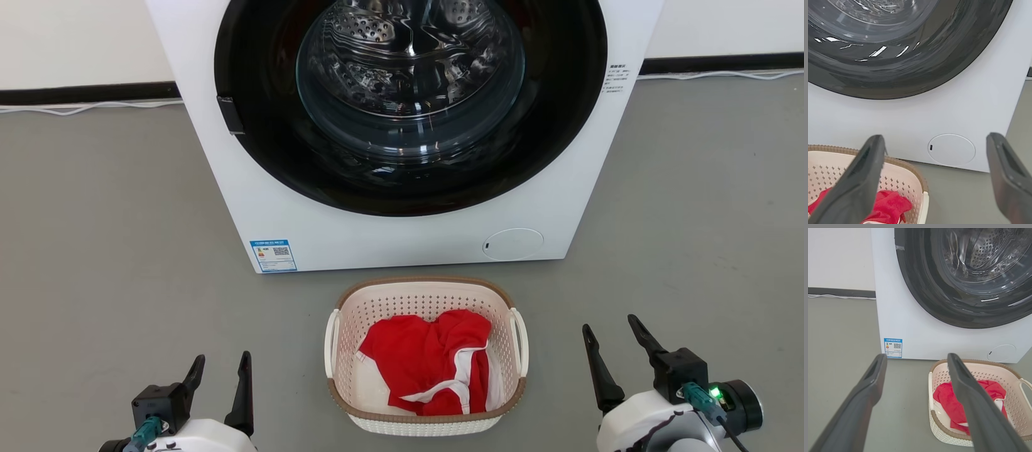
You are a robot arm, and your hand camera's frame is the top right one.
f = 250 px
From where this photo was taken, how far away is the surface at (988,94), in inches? Maybe 18.1 inches.
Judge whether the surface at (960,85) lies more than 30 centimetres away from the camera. yes
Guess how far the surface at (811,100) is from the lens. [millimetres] The surface at (811,100) sits about 557 millimetres away.
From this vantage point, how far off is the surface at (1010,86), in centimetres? About 44.0 centimetres from the camera.
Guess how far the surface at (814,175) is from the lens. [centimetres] That's 51.9 centimetres.
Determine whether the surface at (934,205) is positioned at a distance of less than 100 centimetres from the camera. yes
